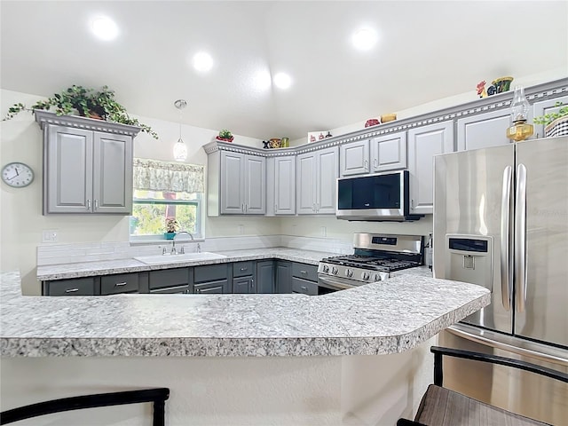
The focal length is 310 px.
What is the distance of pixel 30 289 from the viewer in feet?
9.77

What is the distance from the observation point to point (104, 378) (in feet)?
2.83

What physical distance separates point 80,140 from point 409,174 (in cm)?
318

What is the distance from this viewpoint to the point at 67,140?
9.67ft

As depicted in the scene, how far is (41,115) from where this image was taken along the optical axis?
2.83 meters

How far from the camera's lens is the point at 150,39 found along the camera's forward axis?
9.76 feet

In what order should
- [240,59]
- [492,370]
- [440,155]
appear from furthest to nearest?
[240,59], [440,155], [492,370]

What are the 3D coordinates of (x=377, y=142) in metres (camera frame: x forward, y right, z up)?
(3.29, 0.99, 0.74)

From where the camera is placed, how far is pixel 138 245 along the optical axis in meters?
3.63

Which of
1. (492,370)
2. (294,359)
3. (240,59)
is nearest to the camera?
(294,359)

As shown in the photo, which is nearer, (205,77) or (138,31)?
(138,31)

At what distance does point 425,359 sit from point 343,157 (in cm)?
264

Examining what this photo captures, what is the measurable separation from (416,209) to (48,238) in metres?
3.60

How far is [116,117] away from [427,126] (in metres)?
3.07

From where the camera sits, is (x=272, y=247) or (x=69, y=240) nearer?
(x=69, y=240)

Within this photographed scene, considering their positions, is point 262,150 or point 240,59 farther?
point 262,150

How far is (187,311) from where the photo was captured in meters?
0.91

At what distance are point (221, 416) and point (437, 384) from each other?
849 millimetres

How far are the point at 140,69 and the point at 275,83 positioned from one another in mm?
1513

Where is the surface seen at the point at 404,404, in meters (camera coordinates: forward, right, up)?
(1.17, 0.45, -0.72)

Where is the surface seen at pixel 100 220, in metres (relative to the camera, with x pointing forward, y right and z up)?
(3.39, -1.99, -0.08)

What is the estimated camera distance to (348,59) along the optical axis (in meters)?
3.21

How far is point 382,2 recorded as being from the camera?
2613 millimetres
